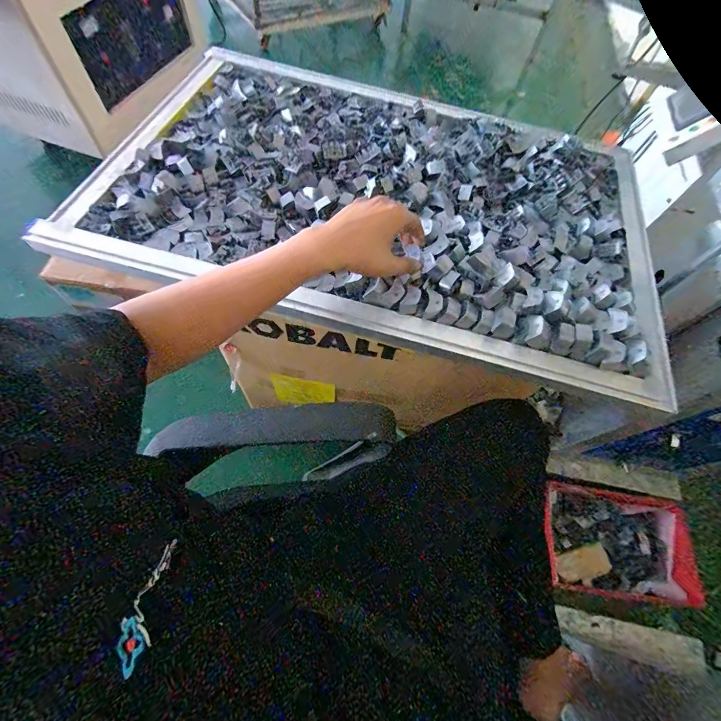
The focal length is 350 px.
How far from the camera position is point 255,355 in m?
0.652

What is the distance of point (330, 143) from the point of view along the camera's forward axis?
60.3 centimetres

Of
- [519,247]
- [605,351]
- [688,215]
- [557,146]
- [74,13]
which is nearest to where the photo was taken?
[605,351]

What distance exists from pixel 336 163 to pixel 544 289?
0.384 metres

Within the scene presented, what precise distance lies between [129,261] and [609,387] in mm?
658

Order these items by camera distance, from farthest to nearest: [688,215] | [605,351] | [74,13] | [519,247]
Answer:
[74,13] → [688,215] → [519,247] → [605,351]

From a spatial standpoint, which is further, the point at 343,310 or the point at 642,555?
the point at 642,555

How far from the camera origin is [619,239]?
0.576 metres

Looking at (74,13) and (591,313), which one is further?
(74,13)

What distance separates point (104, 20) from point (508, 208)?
1.728 m

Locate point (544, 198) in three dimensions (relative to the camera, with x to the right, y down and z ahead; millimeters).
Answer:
(312, -275, 602)

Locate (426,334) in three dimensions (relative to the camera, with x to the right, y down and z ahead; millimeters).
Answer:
(88, -35, 471)

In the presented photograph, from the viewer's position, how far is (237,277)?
1.204 ft

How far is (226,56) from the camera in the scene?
2.372ft

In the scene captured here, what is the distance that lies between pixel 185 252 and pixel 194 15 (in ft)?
6.567

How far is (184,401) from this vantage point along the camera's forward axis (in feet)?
2.067

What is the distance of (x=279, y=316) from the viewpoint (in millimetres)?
496

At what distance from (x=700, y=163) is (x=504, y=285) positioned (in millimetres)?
785

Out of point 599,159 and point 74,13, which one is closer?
point 599,159

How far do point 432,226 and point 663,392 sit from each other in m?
0.378

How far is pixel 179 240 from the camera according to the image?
19.81 inches

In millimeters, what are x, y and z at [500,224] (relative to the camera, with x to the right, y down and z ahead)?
(218, -214, 554)

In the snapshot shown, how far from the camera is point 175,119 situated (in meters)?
0.639
